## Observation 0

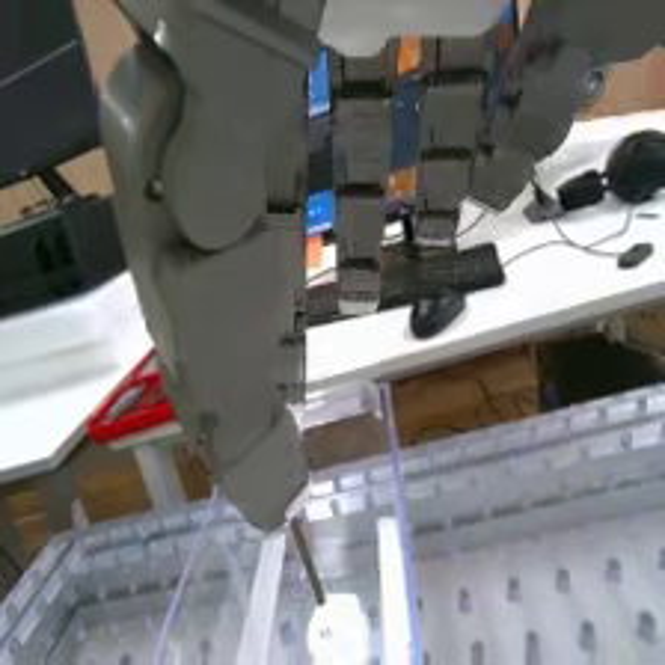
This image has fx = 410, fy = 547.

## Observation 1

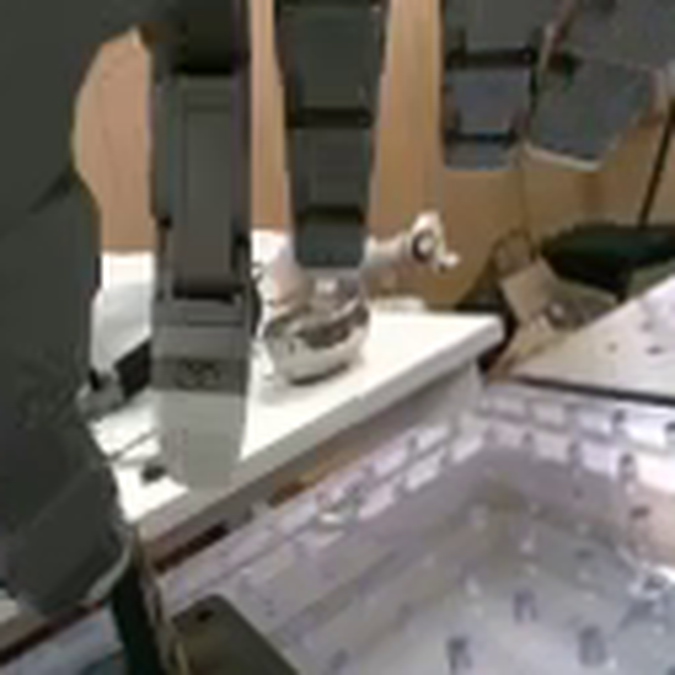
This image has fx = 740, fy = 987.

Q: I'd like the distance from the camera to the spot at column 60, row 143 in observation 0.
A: 0.939 m
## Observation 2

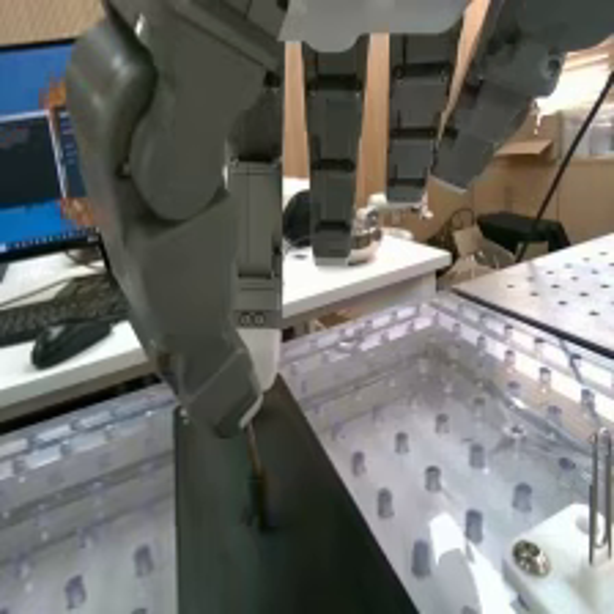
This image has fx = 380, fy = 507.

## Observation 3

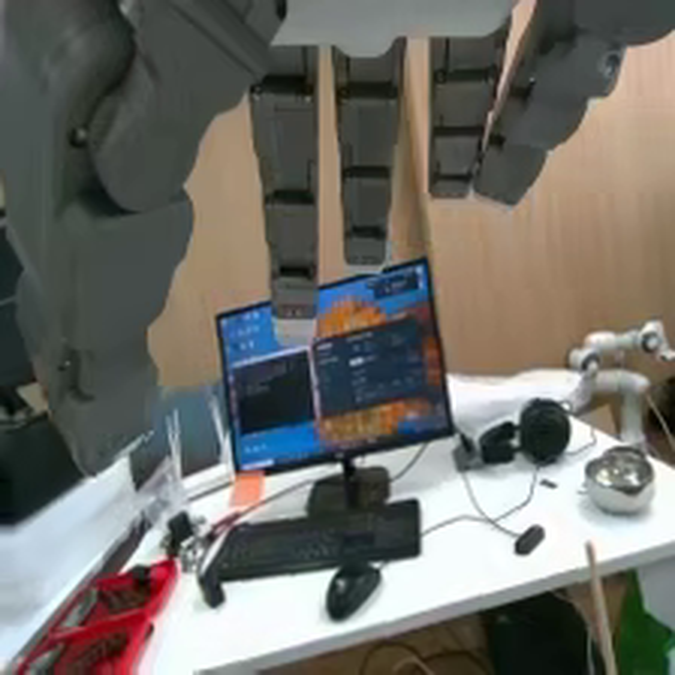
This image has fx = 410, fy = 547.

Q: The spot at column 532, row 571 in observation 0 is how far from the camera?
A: 0.229 m
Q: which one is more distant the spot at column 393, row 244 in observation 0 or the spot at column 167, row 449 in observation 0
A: the spot at column 393, row 244 in observation 0
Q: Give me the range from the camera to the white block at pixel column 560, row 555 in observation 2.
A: 0.119 m
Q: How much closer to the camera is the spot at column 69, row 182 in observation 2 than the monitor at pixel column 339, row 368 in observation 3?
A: 0.204 m
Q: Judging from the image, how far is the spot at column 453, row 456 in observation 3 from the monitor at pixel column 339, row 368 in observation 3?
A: 0.351 m
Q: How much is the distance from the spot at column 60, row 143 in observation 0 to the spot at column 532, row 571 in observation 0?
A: 1.122 m
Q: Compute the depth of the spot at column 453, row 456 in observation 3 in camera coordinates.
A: 1.070 m
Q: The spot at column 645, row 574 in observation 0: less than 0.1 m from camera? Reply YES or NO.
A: NO
